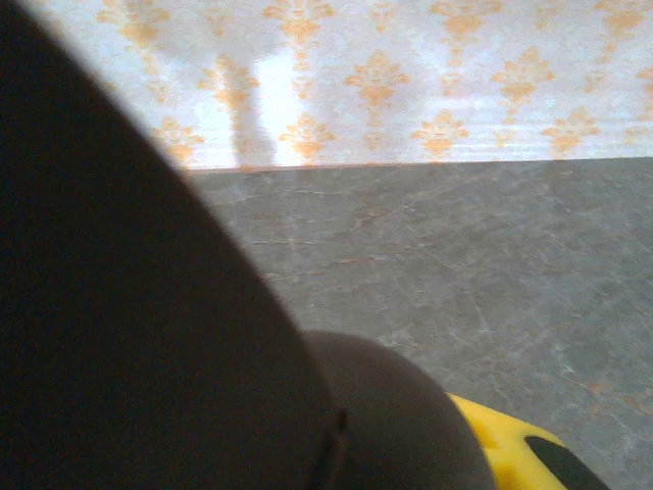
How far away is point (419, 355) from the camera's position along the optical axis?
299 millimetres

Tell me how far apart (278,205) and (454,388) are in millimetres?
238

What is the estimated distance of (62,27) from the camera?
343mm

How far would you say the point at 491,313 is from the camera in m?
0.32

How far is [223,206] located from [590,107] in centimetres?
39.2

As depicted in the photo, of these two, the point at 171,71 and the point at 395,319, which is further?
the point at 171,71

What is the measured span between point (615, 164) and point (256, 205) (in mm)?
403

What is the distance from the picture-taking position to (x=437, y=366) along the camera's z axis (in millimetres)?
293

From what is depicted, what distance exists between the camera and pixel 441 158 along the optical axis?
452mm

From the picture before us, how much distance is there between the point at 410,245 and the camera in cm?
37.1

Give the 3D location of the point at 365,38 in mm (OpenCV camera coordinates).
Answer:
(31, -182, 355)

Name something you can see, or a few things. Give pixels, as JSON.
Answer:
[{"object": "dark brush", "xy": [153, 306]}]

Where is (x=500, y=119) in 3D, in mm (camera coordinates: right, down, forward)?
(179, -128, 417)

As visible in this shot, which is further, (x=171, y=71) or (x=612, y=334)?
(x=171, y=71)

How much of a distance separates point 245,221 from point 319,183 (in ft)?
0.30

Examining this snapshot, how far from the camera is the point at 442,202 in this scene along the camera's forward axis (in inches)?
16.10

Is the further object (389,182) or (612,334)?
(389,182)

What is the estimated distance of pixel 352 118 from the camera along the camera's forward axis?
1.355ft
